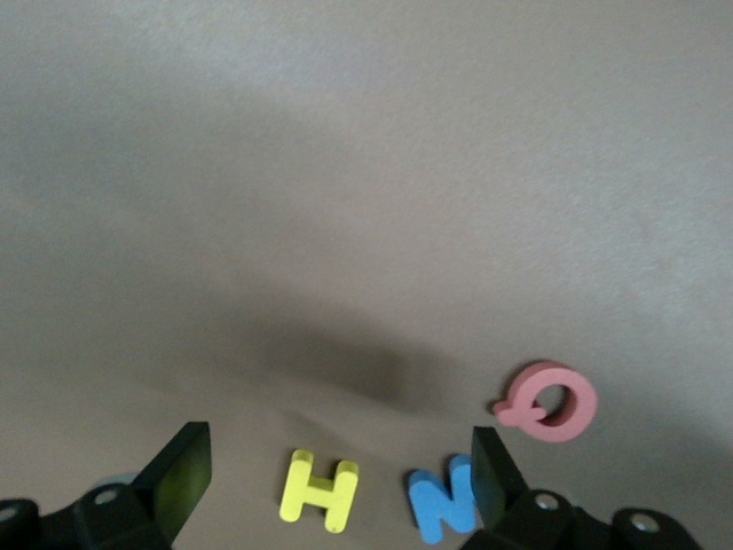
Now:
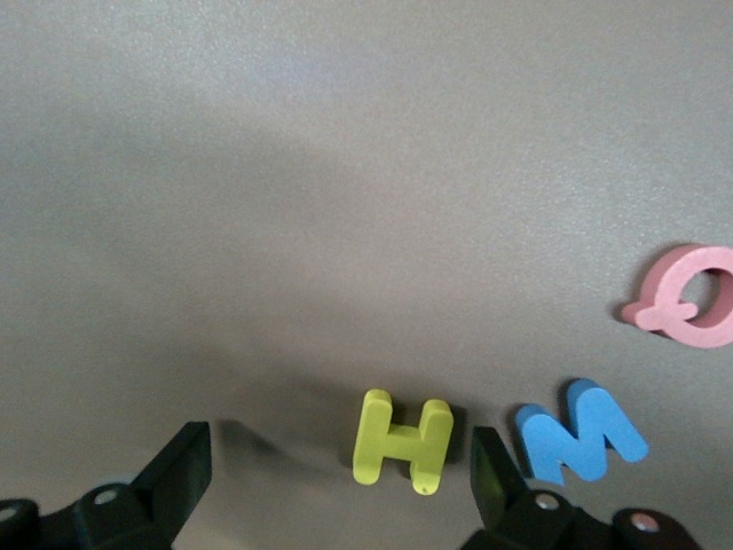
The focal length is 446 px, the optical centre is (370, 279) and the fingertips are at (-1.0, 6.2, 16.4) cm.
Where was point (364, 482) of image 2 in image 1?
[287, 520]
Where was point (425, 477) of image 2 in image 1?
[334, 520]
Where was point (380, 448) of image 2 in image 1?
[301, 496]
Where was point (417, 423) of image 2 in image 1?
[331, 476]
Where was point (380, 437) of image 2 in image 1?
[302, 487]
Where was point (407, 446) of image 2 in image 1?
[321, 496]
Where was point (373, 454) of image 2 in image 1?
[295, 500]
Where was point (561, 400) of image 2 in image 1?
[445, 469]
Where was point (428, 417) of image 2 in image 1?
[340, 476]
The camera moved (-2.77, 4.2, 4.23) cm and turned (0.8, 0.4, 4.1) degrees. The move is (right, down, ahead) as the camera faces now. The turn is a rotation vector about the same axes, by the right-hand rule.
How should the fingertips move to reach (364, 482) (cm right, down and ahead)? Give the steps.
Match in image 1: (287, 520)
Lens distortion: small
Corrected for the turn = (287, 520) rotated by (-0.8, -0.4, -4.1) degrees = (301, 534)
Parallax in x = 301 − 364 = -63 px
Pixels from centre = 301 − 370 = -69 px
Depth = (focal length × move right − pixels from centre × move ahead) ÷ parallax = (446 × (-2.77) − (-69) × 4.23) ÷ (-63) = (-1235.42 − (-291.87)) ÷ (-63) = -943.55 ÷ (-63) = 15.0 cm
Right of the camera = (x − centre x) × depth ÷ focal length = (364 − 370) × 15.0 ÷ 446 = -0.2 cm
Down from the camera = (y − centre y) × depth ÷ focal length = (482 − 279) × 15.0 ÷ 446 = 6.8 cm
From the fingertips = (right, down, depth) − fingertips = (-0.2, 6.8, 15.0) − (-1.0, 6.2, 16.4) = (0.8, 0.6, -1.4) cm
Is that point where the fingertips would close? yes
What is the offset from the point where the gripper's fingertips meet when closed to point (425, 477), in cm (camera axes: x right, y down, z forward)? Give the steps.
Match in image 1: (334, 520)
Lens distortion: small
Corrected for the turn = (334, 520) rotated by (-0.8, -0.4, -4.1) degrees = (348, 530)
Parallax in x = 348 − 425 = -77 px
Pixels from centre = 348 − 370 = -22 px
Depth = (focal length × move right − pixels from centre × move ahead) ÷ parallax = (446 × (-2.77) − (-22) × 4.23) ÷ (-77) = (-1235.42 − (-93.06)) ÷ (-77) = -1142.36 ÷ (-77) = 14.8 cm
Right of the camera = (x − centre x) × depth ÷ focal length = (425 − 370) × 14.8 ÷ 446 = 1.8 cm
Down from the camera = (y − centre y) × depth ÷ focal length = (477 − 279) × 14.8 ÷ 446 = 6.6 cm
From the fingertips = (right, down, depth) − fingertips = (1.8, 6.6, 14.8) − (-1.0, 6.2, 16.4) = (2.8, 0.4, -1.6) cm
Is that point where the fingertips would close? maybe
